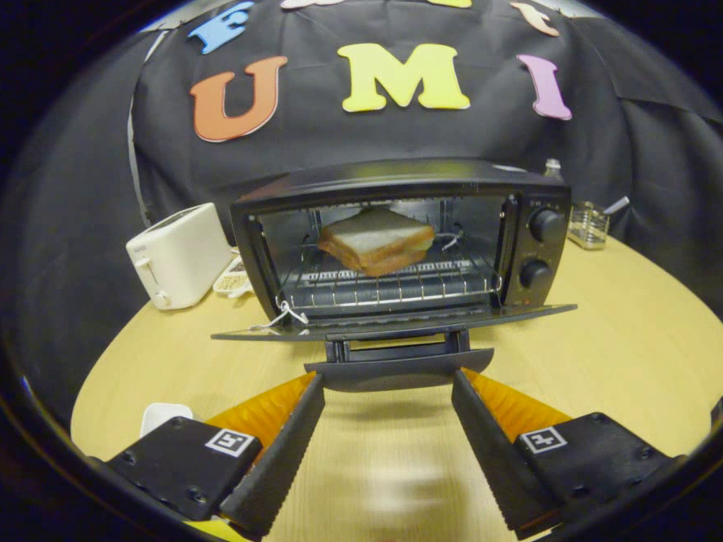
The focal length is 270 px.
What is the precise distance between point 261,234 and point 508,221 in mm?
223

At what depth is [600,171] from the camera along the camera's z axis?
0.574 m

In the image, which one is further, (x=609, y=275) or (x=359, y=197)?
(x=609, y=275)

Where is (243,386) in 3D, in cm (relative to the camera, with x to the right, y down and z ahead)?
(-12.8, 13.6, 23.7)

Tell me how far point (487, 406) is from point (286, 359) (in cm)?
23.0

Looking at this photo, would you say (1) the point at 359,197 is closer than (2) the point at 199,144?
Yes

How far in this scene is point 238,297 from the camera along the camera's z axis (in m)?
0.403

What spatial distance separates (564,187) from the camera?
185 millimetres

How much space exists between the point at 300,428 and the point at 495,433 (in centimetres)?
8.1

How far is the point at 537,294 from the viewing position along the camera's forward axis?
24.3 cm

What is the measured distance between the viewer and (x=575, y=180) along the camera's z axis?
604mm

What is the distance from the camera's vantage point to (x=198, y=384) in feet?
0.778

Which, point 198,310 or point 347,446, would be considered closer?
point 347,446

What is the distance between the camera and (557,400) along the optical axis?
16.9 centimetres

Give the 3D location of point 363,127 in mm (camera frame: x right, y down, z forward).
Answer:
(-4, -408, 575)

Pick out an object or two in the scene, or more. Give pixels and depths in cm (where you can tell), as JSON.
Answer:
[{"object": "white pop-up toaster", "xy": [179, 255], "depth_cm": 36.0}, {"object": "clear container", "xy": [587, 225]}, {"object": "black toaster oven", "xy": [398, 180], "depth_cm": 19.8}, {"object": "small dish", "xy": [233, 281], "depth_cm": 42.9}, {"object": "wire rack", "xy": [390, 283]}]

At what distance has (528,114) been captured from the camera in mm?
521

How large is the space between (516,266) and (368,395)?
0.200 meters
